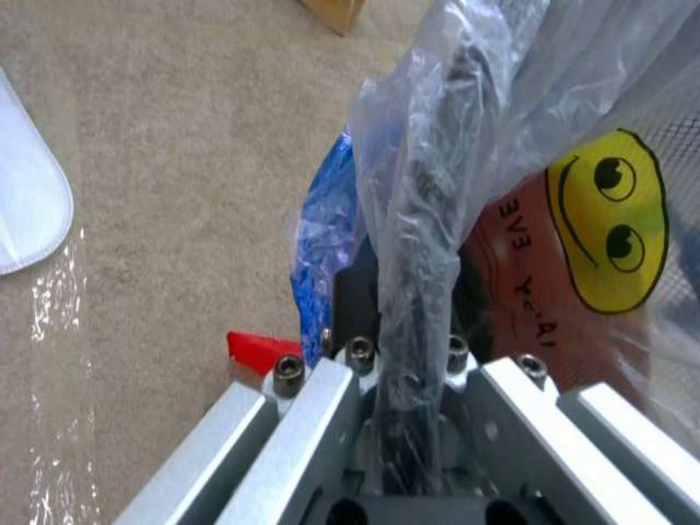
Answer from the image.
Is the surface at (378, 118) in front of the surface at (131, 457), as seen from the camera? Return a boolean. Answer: true
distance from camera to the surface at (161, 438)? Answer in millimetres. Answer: 320 mm
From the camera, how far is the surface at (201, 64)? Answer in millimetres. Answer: 534 mm
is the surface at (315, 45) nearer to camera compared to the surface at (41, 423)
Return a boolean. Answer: false
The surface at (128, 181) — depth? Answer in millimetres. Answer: 411 mm
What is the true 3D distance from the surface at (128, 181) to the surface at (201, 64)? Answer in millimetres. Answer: 198 mm
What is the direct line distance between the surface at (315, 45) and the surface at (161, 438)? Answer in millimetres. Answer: 552 mm
